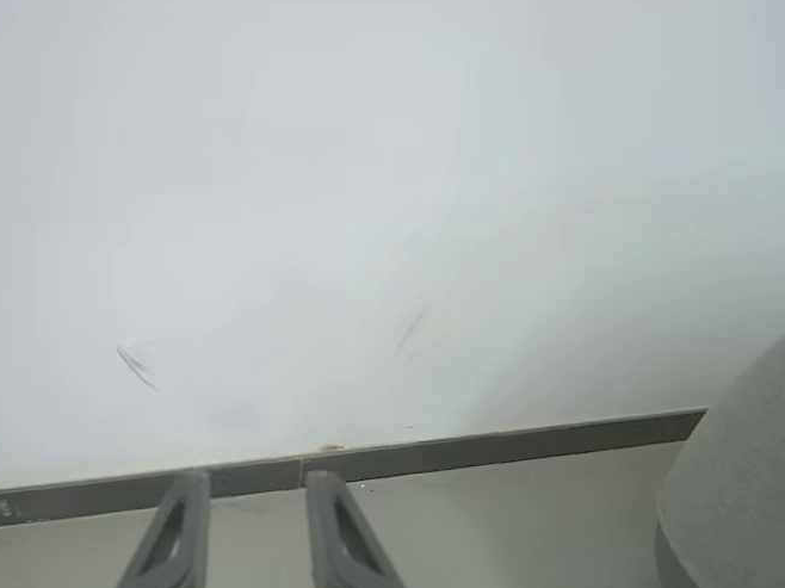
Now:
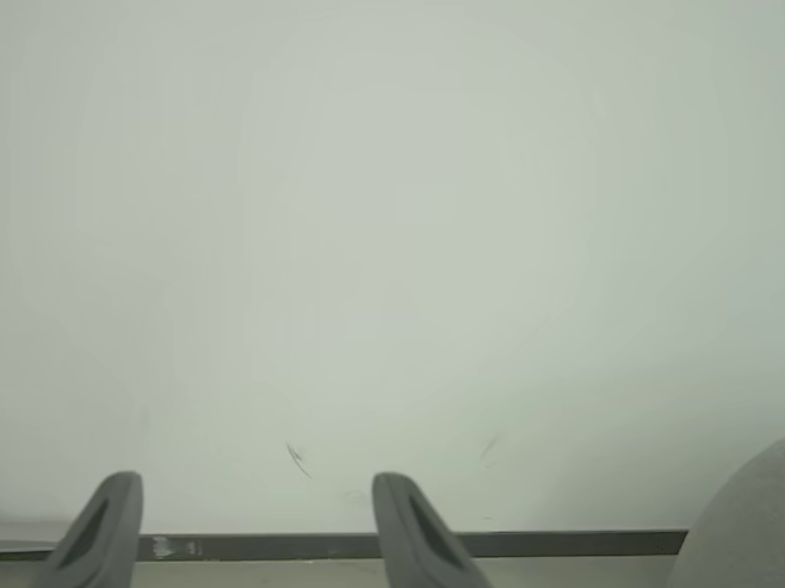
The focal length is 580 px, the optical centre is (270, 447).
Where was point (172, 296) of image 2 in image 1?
out of view
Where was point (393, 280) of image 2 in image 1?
[248, 57]
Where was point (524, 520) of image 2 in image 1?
[455, 423]
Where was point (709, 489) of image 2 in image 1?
[678, 364]
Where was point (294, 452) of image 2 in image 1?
[128, 359]
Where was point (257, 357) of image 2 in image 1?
[38, 208]
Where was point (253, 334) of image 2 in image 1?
[23, 167]
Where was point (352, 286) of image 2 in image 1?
[180, 69]
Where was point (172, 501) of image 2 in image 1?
out of view
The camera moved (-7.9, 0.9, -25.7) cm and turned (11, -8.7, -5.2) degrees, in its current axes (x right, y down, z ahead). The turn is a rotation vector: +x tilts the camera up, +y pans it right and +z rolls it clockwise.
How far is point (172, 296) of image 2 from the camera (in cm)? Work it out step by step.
Match in image 1: out of view, so can't triangulate
Estimated depth ≈ 71.9 cm
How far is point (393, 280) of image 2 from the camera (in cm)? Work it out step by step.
Match in image 1: (248, 57)
Lens distortion: too large to triangulate
Estimated depth ≈ 70.9 cm
